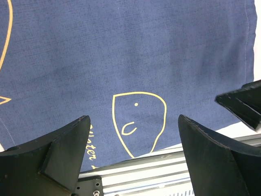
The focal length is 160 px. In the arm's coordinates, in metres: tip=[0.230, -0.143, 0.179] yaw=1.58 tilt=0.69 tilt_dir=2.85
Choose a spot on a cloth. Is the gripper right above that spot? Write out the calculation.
Cloth: pixel (130, 53)
Where the gripper would land: (114, 90)
Error right in the picture ≈ 0.032 m
Error up in the picture ≈ 0.068 m
Picture right, in the arm's axes = (cos(yaw), sin(yaw)) = (cos(1.58), sin(1.58)) = (-0.009, 1.000)
Picture up, in the arm's axes = (-sin(yaw), cos(yaw)) = (-1.000, -0.009)
Move = error right * picture right + error up * picture up = 0.032 * (-0.009, 1.000) + 0.068 * (-1.000, -0.009) = (-0.068, 0.031) m
New position = tip + move = (0.230, -0.143) + (-0.068, 0.031) = (0.162, -0.112) m
Distance to move = sqrt((-0.068)^2 + 0.031^2) = 0.075 m
Lined up (within 0.02 m)? 0.075 >= 0.02, so no
